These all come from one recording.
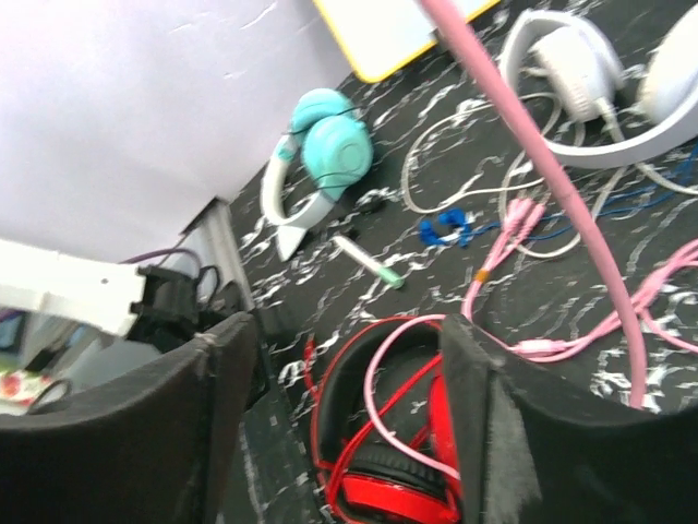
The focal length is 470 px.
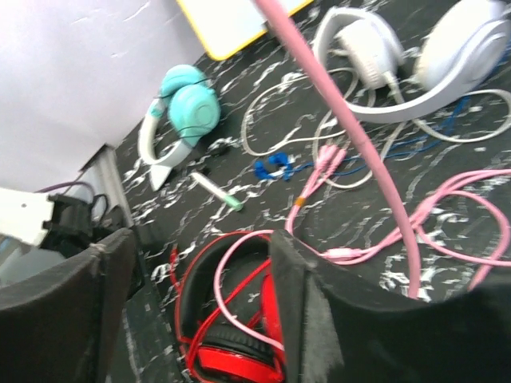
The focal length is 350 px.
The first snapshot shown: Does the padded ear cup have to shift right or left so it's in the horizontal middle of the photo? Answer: Left.
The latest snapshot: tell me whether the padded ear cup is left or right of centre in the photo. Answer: Right.
